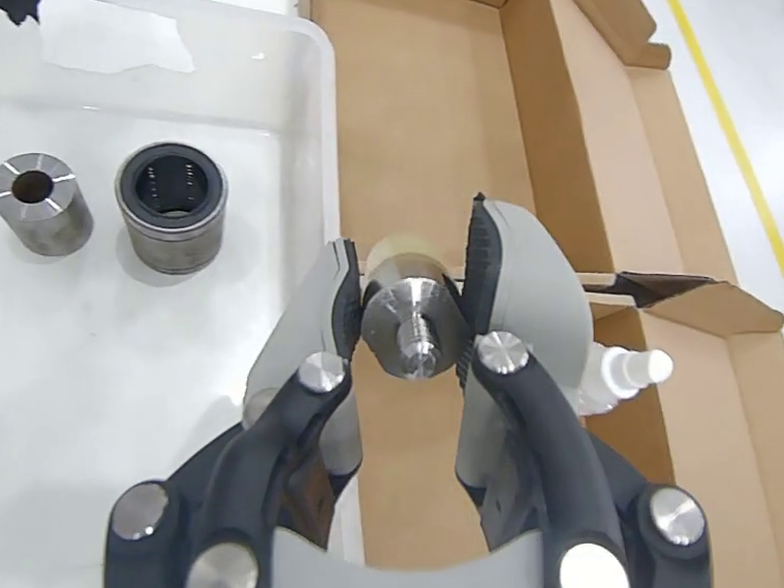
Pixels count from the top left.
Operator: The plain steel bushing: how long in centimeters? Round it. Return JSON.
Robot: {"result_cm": 6}
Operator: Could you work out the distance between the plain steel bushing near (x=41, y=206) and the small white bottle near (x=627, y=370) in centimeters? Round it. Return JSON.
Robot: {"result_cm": 30}
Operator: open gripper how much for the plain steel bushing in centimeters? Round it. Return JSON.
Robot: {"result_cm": 4}
